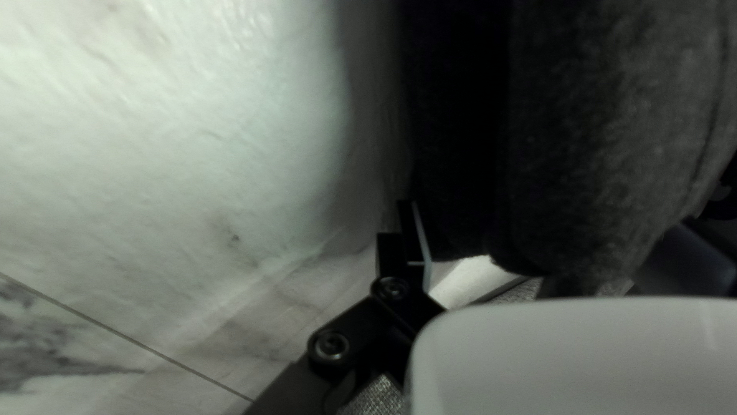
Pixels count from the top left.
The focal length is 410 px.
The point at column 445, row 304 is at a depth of 24.0 cm.
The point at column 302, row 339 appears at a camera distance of 16.7 cm.
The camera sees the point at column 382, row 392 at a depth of 19.6 cm.
